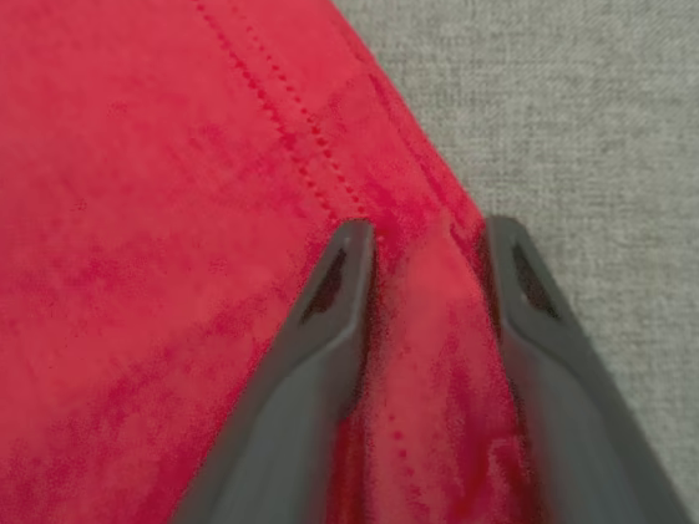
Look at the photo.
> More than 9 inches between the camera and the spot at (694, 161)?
Nope.
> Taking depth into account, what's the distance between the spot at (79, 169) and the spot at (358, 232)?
2.0 inches.
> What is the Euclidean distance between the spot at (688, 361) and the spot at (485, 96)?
2.4 inches.
